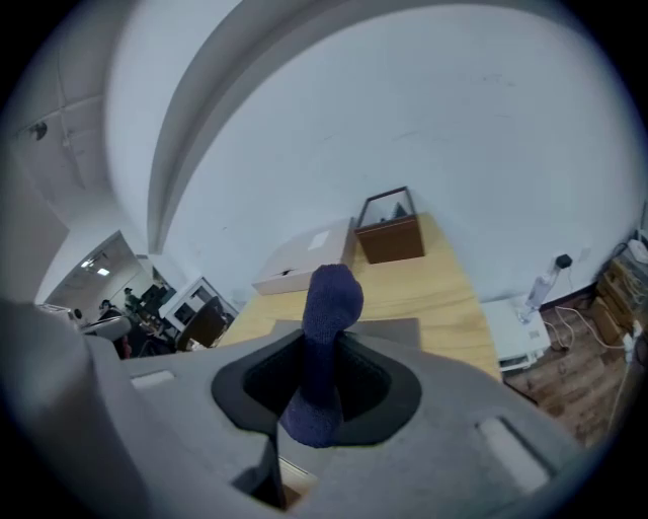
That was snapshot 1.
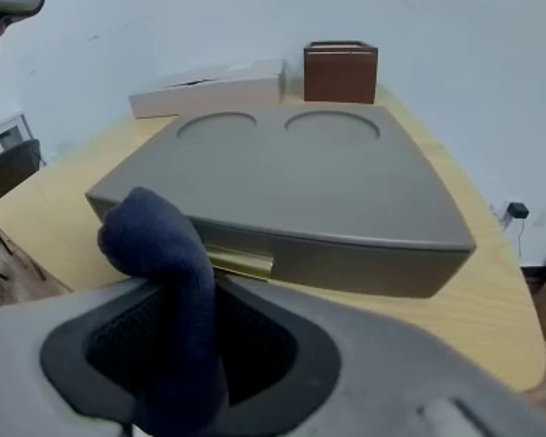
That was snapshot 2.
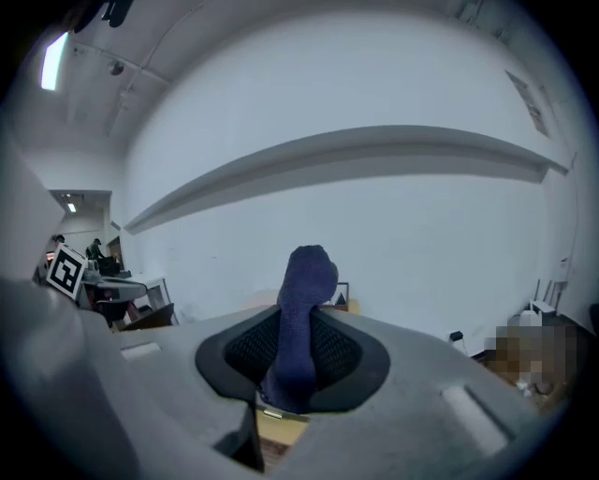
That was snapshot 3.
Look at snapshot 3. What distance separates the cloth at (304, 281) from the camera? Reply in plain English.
The range from the camera to the cloth at (304, 281) is 4.0 inches.
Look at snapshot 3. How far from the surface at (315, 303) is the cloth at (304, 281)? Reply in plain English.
The estimated distance from the surface at (315, 303) to the cloth at (304, 281) is 0.7 inches.
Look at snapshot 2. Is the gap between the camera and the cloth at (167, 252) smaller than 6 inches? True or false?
True
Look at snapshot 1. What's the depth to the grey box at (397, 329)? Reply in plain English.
The depth of the grey box at (397, 329) is 6.2 inches.
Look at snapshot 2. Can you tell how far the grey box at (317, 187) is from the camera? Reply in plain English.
The distance between the lens and the grey box at (317, 187) is 5.1 inches.
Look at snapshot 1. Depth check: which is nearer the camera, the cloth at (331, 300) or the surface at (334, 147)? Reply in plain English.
Comparing the cloth at (331, 300) and the surface at (334, 147), the smaller distance from the camera belongs to the cloth at (331, 300).
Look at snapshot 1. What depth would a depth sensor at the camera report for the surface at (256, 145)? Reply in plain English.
The surface at (256, 145) is at a depth of 17.3 inches.
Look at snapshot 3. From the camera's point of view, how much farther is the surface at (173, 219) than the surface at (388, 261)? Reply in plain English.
The surface at (173, 219) sits deeper in the scene than the surface at (388, 261), by 17.6 inches.
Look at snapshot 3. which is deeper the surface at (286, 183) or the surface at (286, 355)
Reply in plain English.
Looking at the surface at (286, 183) and the surface at (286, 355), the one further back is the surface at (286, 183).
